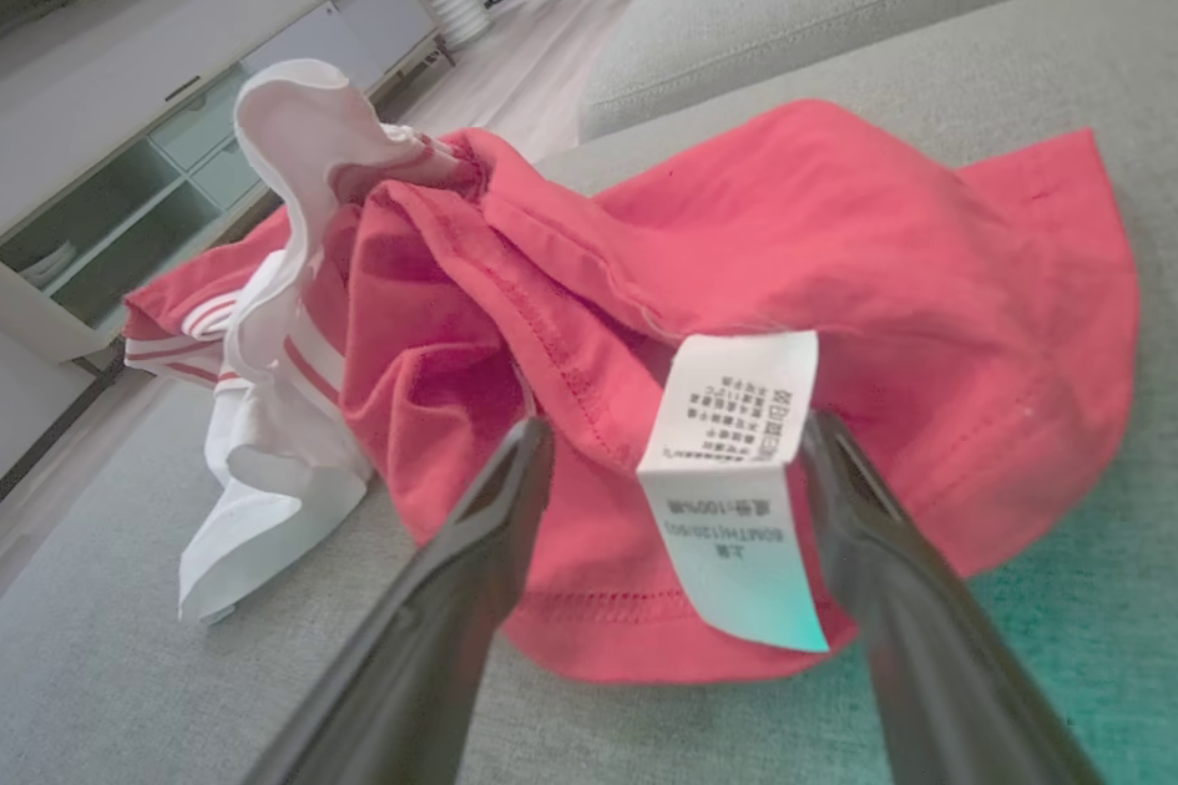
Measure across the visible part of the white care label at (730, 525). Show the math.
Actual size ≈ 5.4 cm
Edge pixels: (725, 336), (734, 635)
Size in pixels = √((734 - 725)² + (635 - 336)²) = 299 px
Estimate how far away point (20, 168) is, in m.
1.696
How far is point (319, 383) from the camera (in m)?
0.195
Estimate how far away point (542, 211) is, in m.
0.161
